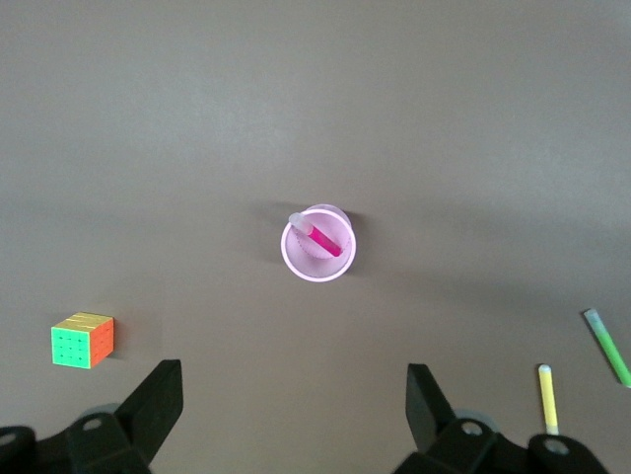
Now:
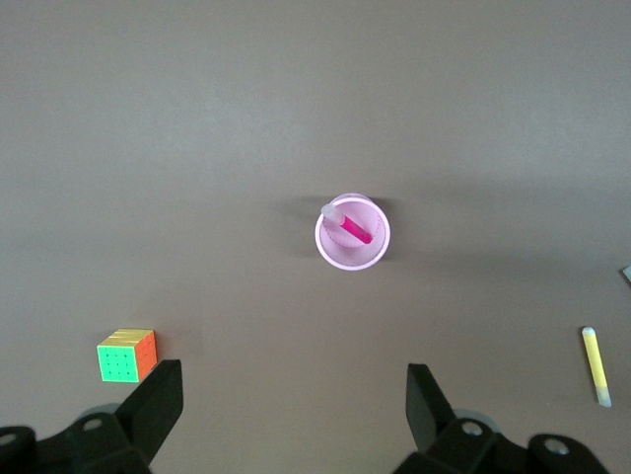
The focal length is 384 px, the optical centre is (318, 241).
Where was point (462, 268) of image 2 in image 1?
[428, 291]
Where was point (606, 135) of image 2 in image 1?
[581, 178]
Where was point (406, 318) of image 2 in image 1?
[367, 335]
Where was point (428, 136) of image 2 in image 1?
[408, 157]
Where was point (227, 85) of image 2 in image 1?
[214, 81]
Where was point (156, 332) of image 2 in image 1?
[115, 320]
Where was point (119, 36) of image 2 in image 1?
[112, 18]
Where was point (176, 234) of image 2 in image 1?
[147, 224]
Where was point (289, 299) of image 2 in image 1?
[253, 302]
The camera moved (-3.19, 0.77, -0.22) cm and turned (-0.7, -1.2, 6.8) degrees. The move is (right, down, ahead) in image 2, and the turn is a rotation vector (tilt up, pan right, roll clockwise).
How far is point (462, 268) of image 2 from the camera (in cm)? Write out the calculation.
Same point in image 1: (428, 291)
Lens distortion: small
With the camera's turn undone = (428, 291) rotated by (0.7, 1.2, -6.8) degrees = (441, 273)
Parallax in x = 441 − 462 = -21 px
Pixels from centre = 441 − 318 = 123 px
Depth = (focal length × move right − pixels from centre × move ahead) / parallax = (384 × (-3.19) − 123 × (-0.22)) / (-21) = (-1224.96 − (-27.06)) / (-21) = -1197.9 / (-21) = 57.0 cm
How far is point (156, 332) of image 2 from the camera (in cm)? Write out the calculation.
Same point in image 1: (115, 320)
Lens distortion: small
With the camera's turn undone = (115, 320) rotated by (0.7, 1.2, -6.8) degrees = (136, 337)
Parallax in x = 136 − 156 = -20 px
Pixels from centre = 136 − 318 = -182 px
Depth = (focal length × move right − pixels from centre × move ahead) / parallax = (384 × (-3.19) − (-182) × (-0.22)) / (-20) = (-1224.96 − 40.04) / (-20) = -1265 / (-20) = 63.2 cm
